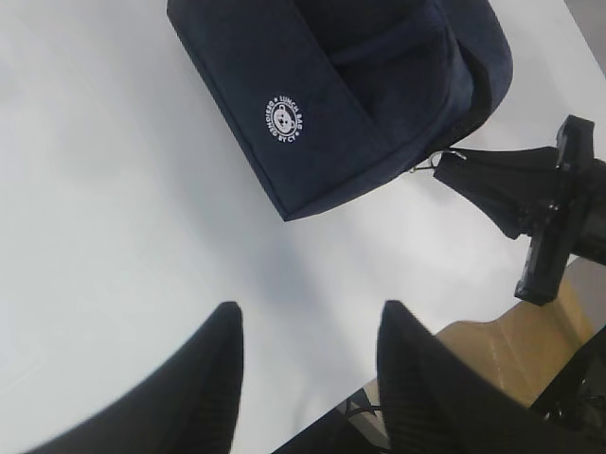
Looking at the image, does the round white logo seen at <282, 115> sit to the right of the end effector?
no
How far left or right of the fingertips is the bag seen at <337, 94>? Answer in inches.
0.8 inches to the right
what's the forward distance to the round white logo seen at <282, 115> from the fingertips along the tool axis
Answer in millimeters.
approximately 276 millimeters
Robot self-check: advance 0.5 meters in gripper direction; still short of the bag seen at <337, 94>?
no
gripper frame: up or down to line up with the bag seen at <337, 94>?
up
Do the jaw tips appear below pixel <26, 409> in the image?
no
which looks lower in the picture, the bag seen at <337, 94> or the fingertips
the fingertips
